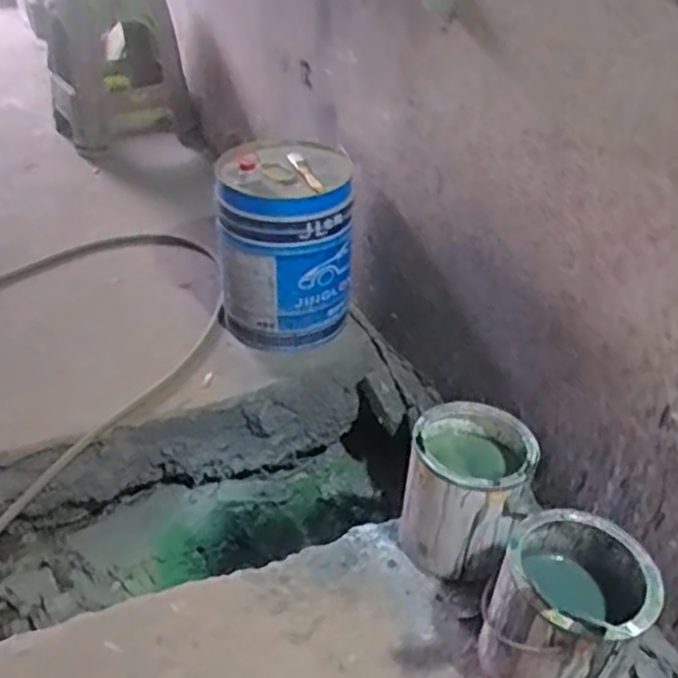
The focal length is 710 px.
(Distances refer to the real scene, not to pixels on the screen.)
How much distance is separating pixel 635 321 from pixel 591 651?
38.1 centimetres

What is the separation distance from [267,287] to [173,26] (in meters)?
1.222

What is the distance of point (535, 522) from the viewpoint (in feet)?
2.795

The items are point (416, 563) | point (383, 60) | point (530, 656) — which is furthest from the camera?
point (383, 60)

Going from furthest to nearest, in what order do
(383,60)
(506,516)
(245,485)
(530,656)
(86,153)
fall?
1. (86,153)
2. (245,485)
3. (383,60)
4. (506,516)
5. (530,656)

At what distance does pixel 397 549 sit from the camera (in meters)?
1.064

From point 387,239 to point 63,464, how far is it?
2.363 feet

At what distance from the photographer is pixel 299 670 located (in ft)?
2.931

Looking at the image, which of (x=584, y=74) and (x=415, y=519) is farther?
(x=415, y=519)

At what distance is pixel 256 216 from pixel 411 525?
0.606 meters

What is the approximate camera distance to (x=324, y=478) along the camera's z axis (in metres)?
1.563

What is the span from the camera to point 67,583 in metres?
1.252

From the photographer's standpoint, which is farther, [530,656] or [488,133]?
[488,133]

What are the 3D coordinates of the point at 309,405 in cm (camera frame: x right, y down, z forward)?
(-6.0, 13.4, 142.3)

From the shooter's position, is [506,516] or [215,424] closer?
[506,516]

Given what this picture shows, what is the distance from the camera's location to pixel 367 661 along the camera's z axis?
0.916 metres

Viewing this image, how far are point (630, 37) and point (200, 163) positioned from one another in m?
1.619

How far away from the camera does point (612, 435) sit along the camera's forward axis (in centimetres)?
95.5

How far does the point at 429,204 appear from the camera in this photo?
121.7 cm

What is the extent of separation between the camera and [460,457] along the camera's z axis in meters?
1.063

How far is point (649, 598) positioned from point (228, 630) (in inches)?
20.15

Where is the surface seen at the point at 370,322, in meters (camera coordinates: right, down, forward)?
(0.068, -0.036, 1.510)

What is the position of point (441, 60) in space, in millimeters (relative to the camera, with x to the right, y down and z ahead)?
(156, -423, 1073)
